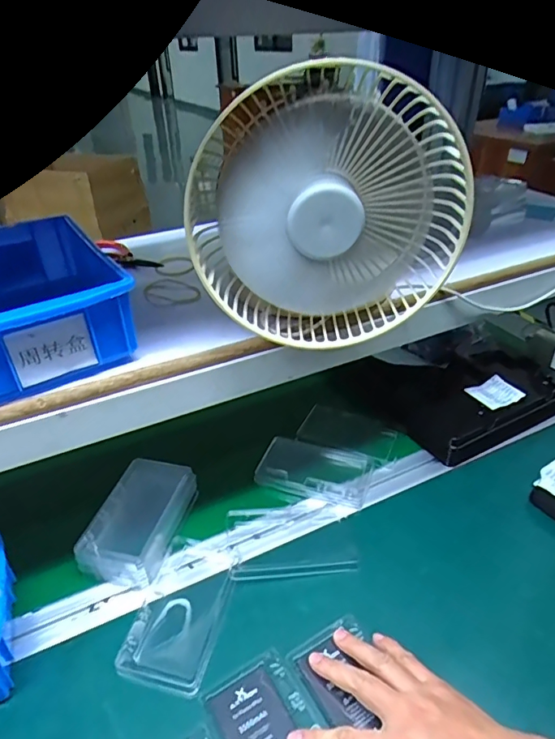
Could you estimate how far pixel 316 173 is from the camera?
1.189 ft

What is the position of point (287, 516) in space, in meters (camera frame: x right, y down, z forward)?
(0.011, 0.160, 0.536)

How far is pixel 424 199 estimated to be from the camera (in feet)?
1.25

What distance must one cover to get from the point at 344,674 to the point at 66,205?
2166mm

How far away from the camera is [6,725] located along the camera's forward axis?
0.39m

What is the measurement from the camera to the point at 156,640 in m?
0.43

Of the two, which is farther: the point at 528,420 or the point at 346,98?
the point at 528,420

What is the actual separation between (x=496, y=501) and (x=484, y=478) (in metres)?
0.03

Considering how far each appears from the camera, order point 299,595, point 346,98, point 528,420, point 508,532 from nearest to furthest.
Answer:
point 346,98 → point 299,595 → point 508,532 → point 528,420

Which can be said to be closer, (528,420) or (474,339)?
(528,420)

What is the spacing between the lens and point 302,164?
14.02 inches

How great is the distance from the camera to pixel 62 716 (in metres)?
0.39

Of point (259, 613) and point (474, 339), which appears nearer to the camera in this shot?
point (259, 613)

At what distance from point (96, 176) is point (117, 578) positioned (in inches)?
79.35

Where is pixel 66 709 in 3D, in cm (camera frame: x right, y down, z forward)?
(-16.7, 26.9, 39.0)

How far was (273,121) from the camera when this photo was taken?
0.34 m

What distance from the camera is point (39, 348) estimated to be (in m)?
0.34

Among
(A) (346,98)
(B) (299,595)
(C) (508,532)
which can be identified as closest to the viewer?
(A) (346,98)

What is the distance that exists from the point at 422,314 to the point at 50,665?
1.507 ft

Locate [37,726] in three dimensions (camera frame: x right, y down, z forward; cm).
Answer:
(-18.6, 27.7, 38.2)

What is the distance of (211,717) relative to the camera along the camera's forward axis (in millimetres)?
382

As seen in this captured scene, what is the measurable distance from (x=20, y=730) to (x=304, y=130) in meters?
0.50

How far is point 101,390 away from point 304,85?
0.26 metres
